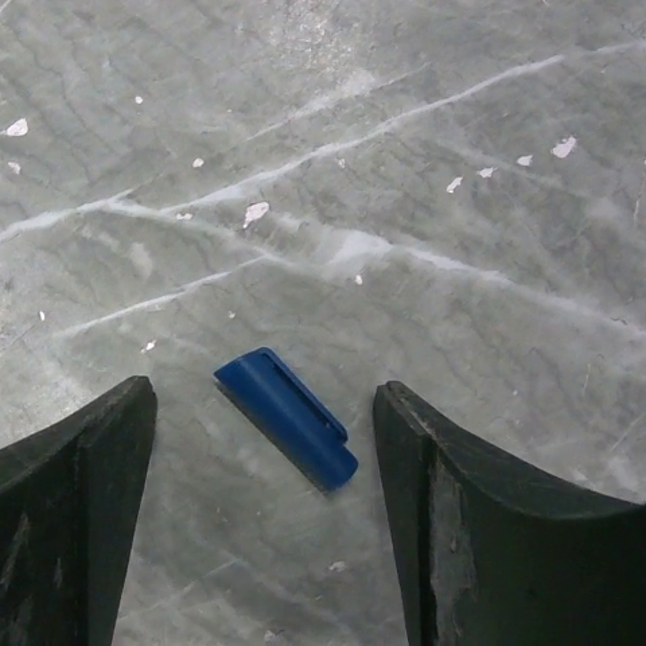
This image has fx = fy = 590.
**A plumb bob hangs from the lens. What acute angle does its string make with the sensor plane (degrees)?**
87

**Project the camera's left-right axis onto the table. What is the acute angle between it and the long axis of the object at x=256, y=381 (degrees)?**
46

